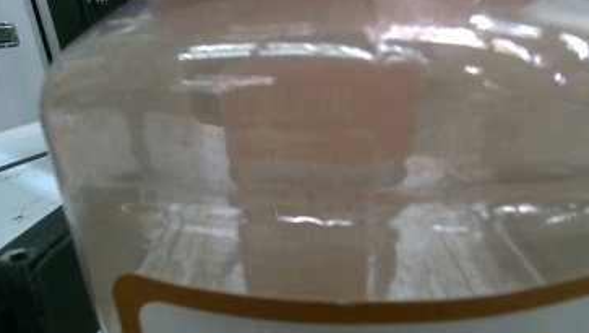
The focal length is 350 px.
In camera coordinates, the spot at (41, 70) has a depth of 1.68 m.
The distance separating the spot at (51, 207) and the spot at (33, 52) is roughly 1.75 m.
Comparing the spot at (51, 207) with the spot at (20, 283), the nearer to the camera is the spot at (20, 283).
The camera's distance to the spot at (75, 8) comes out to 1.72 m.
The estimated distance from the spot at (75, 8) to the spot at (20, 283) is 2.13 m.
